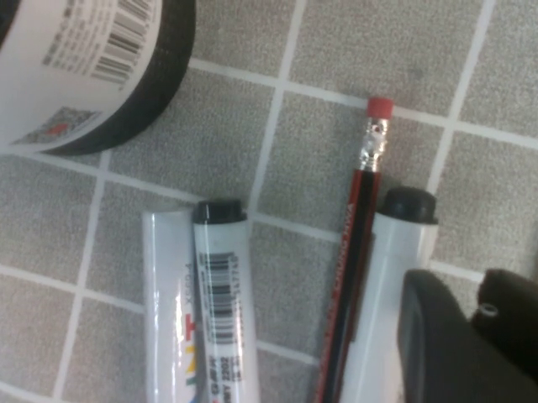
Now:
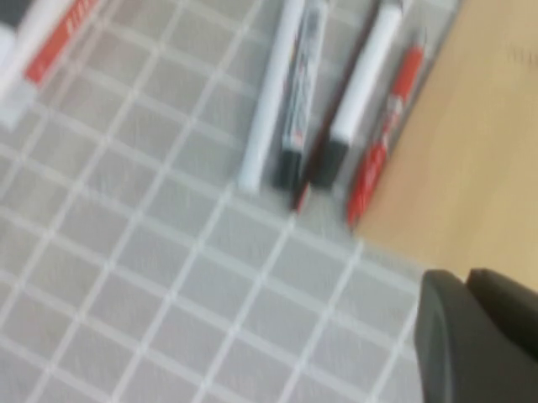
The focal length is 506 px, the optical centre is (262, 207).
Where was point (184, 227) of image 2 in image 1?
out of view
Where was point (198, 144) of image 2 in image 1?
out of view
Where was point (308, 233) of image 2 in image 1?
out of view
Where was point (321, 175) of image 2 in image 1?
out of view
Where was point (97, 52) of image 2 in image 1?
out of view
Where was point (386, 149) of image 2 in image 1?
out of view
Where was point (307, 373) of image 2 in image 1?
out of view
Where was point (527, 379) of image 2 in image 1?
on the gripper
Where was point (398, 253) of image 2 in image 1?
out of view
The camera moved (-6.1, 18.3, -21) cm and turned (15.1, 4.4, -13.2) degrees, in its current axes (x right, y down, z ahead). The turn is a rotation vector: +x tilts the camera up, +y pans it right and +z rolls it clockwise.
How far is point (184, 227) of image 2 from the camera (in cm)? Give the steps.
Same point in image 1: out of view, so can't triangulate
Depth ≈ 34.2 cm
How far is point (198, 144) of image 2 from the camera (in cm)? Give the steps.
Same point in image 1: out of view, so can't triangulate
Depth ≈ 35.1 cm
